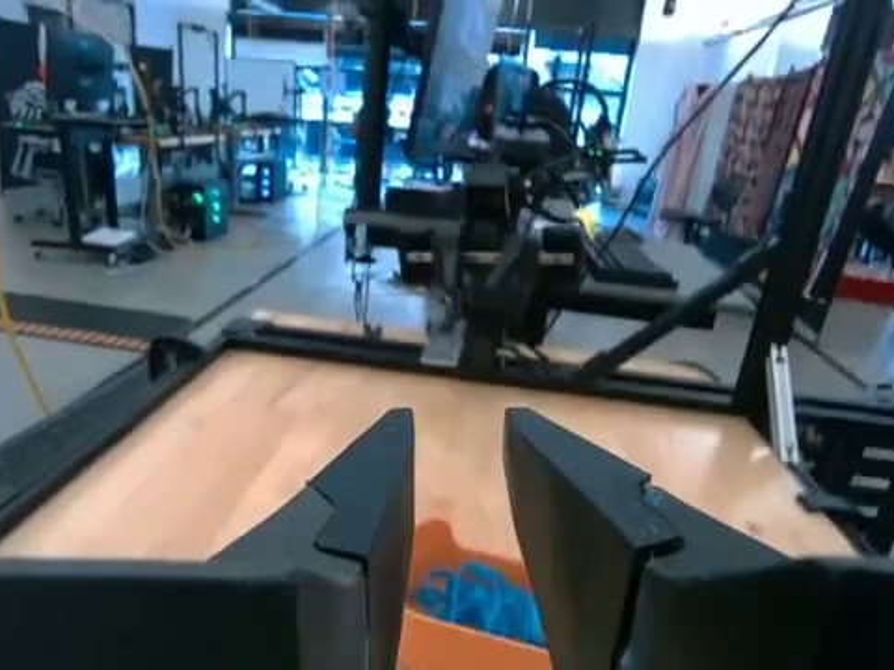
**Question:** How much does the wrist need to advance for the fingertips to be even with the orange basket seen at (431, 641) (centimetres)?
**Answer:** Roughly 18.1 centimetres ahead of the tips.

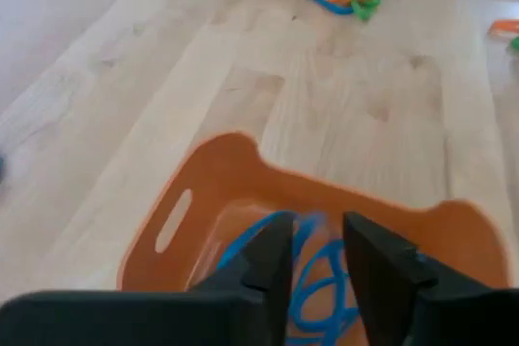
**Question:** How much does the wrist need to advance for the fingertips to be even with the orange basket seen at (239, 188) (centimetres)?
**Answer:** Roughly 7.9 centimetres ahead of the tips.

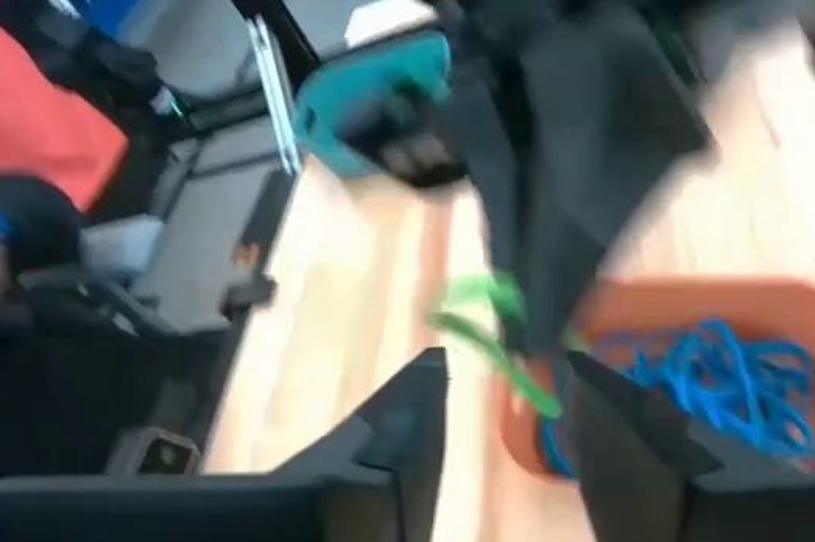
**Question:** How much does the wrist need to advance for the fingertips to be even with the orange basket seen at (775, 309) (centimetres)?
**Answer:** Roughly 12.7 centimetres ahead of the tips.

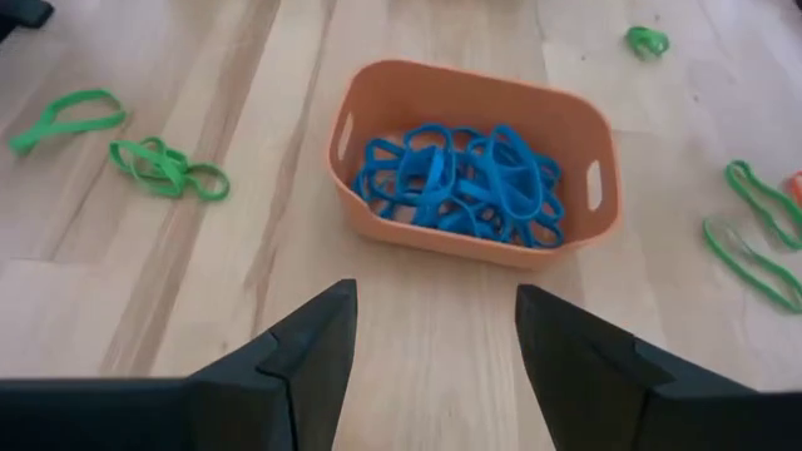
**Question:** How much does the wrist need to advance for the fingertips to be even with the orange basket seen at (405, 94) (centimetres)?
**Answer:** Roughly 17.6 centimetres ahead of the tips.

